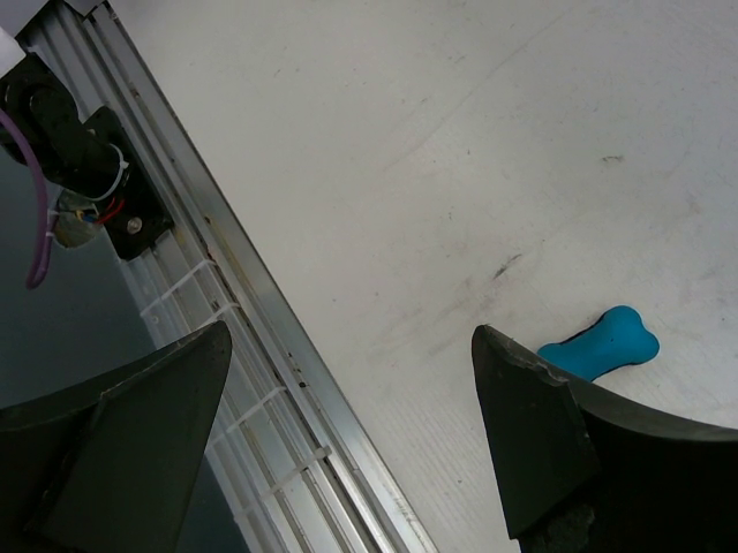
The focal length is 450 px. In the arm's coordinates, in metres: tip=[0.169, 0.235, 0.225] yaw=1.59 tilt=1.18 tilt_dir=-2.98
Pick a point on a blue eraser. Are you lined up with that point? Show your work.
Blue eraser: pixel (618, 340)
Where the gripper would land if lowered vertically: (452, 376)
Offset right in the image ≈ 0.112 m
Offset up in the image ≈ 0.019 m
Image right, in the arm's axes = (cos(yaw), sin(yaw)) = (cos(1.59), sin(1.59)) = (-0.019, 1.000)
Image up, in the arm's axes = (-sin(yaw), cos(yaw)) = (-1.000, -0.019)
Move = offset right * image right + offset up * image up = 0.112 * (-0.019, 1.000) + 0.019 * (-1.000, -0.019) = (-0.021, 0.112) m
New position = tip + move = (0.169, 0.235) + (-0.021, 0.112) = (0.148, 0.347) m
Length of the move = sqrt((-0.021)^2 + 0.112^2) = 0.114 m
Lined up (within 0.02 m)? 0.114 >= 0.02, so no
